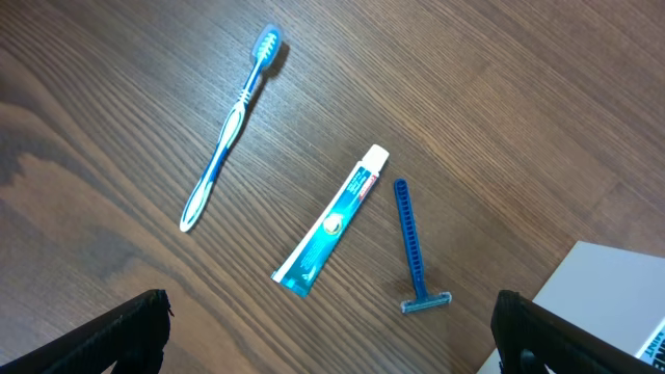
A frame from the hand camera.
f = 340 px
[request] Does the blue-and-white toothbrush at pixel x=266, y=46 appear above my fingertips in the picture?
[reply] yes
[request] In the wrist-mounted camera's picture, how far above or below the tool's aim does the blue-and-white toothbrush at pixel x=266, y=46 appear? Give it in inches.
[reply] up 2 inches
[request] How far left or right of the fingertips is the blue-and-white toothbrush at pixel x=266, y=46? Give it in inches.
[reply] left 2 inches
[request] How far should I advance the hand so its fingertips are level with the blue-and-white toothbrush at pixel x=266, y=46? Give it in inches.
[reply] 9 inches
